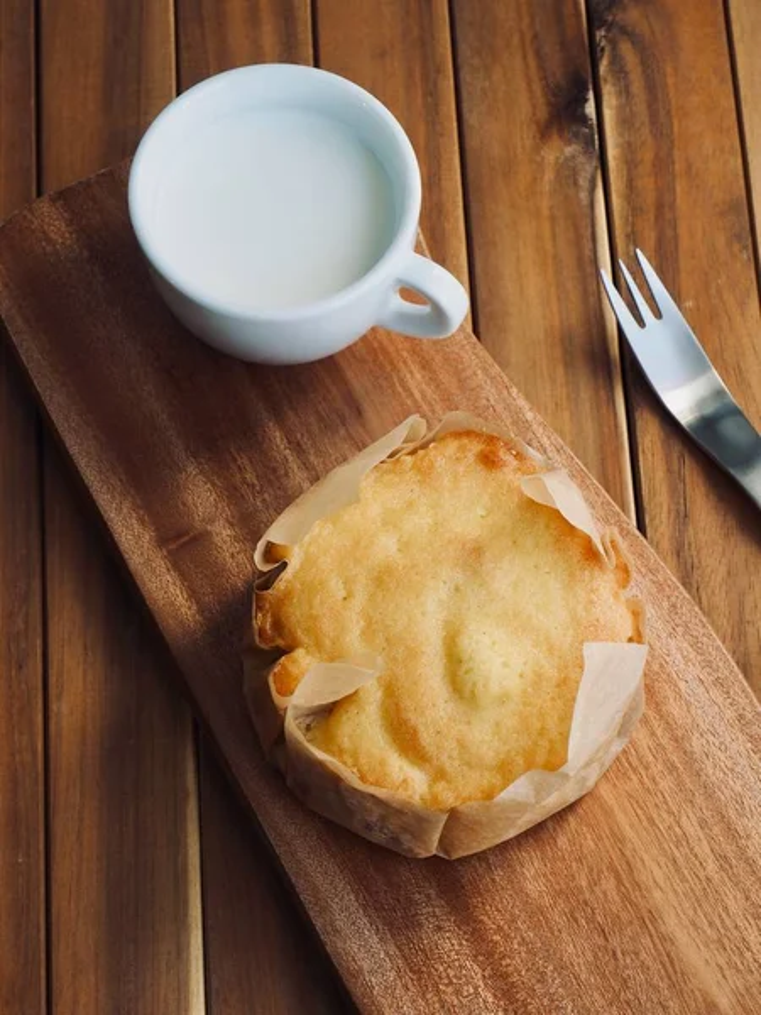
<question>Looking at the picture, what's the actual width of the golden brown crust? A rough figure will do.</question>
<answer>109 mm</answer>
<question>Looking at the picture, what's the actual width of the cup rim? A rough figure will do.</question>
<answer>86 mm</answer>
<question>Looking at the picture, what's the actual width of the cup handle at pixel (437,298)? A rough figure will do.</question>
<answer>24 mm</answer>
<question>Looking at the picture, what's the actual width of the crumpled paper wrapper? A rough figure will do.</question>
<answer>115 mm</answer>
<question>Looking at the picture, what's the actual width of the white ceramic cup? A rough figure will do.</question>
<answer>87 mm</answer>
